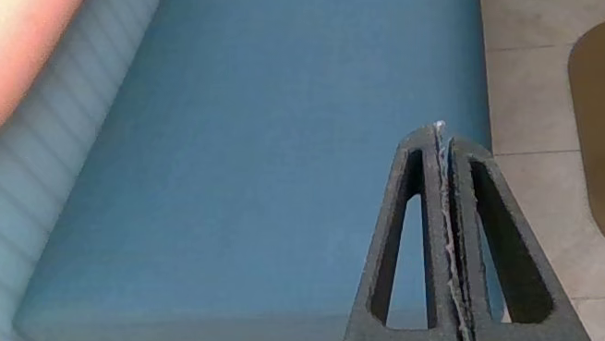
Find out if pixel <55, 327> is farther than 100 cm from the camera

No

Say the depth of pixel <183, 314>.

65.6 cm

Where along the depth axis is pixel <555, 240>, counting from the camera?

111.3 cm

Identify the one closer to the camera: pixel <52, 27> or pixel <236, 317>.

Pixel <236, 317>

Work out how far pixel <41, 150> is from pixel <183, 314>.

28.5 cm

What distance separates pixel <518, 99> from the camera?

135.6 cm

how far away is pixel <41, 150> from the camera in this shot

77.5 cm

